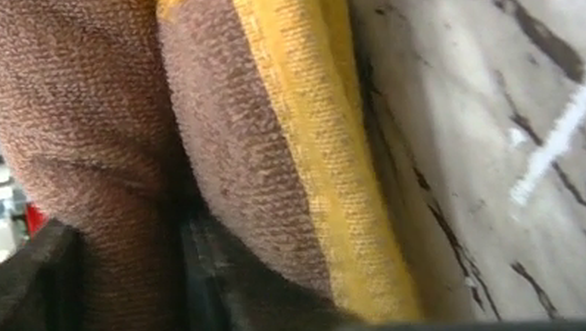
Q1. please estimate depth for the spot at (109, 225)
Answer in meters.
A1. 0.119

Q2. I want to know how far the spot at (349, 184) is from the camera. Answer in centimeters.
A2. 8.5

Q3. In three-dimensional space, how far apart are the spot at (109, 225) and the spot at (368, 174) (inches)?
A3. 2.2

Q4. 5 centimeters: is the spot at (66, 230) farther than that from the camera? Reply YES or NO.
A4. YES

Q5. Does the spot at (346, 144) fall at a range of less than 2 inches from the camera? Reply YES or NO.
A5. NO

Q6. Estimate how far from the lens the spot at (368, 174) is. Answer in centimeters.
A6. 8.6

